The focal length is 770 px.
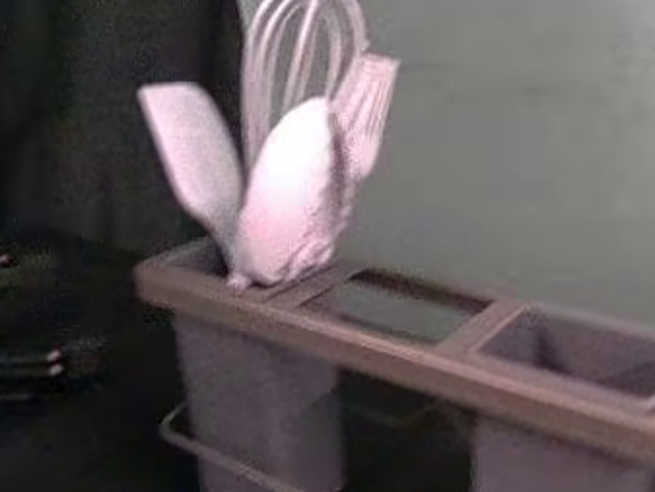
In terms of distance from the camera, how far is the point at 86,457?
0.478 m

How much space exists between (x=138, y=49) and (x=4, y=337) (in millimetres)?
418

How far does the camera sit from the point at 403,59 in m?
0.875

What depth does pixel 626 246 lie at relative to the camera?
0.774 meters

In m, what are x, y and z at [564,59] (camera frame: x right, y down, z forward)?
(0.237, -0.187, 0.755)

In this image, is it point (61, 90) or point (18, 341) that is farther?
point (61, 90)

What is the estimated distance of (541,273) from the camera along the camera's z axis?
2.787 ft

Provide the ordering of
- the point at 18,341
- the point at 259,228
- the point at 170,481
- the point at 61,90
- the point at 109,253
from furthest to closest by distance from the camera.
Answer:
the point at 61,90 → the point at 109,253 → the point at 18,341 → the point at 170,481 → the point at 259,228

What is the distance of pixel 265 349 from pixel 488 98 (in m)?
0.583

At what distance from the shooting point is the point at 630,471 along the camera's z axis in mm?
222

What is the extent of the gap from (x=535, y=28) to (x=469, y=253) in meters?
0.269

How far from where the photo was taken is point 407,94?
34.89 inches

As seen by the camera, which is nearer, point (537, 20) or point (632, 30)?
point (632, 30)

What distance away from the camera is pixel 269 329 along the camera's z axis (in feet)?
0.950

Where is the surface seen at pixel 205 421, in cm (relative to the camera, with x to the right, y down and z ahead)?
(-5.5, 8.0, 35.3)

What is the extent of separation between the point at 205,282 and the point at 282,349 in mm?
41

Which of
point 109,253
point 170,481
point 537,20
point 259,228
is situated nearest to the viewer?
point 259,228

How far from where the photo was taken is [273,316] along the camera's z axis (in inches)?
11.28

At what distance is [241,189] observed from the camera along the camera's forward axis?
1.195ft

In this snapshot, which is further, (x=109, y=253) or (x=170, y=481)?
(x=109, y=253)

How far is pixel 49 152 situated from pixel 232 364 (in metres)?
0.666

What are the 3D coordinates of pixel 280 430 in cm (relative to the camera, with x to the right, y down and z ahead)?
(-1.9, 7.9, 32.6)

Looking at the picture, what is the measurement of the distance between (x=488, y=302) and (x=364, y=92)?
0.314ft
